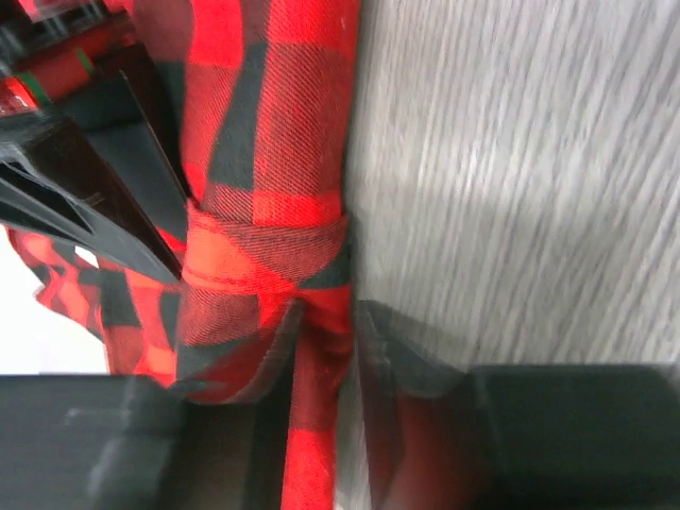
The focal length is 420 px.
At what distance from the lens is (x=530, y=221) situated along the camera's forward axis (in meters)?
0.109

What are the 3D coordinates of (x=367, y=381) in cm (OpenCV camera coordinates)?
(0.7, 3.2, 10.8)

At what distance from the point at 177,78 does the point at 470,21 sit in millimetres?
115

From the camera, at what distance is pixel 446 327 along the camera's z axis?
0.433 feet

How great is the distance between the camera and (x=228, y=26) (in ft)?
0.417

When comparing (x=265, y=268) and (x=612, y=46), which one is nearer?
(x=612, y=46)

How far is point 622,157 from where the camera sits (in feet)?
0.305

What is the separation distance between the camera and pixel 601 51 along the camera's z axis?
0.091m

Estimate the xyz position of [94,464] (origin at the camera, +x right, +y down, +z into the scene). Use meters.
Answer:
(-0.018, 0.015, 0.030)

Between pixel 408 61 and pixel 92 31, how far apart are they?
112mm

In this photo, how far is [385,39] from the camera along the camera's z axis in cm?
12.5

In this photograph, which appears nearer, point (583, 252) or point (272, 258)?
point (583, 252)

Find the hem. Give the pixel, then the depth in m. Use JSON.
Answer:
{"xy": [317, 424], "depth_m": 0.148}

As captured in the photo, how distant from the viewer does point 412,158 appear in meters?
0.127

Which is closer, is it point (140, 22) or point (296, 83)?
point (296, 83)

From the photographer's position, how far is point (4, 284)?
19.76 inches

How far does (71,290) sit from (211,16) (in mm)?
289

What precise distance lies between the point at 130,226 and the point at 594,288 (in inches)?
6.06
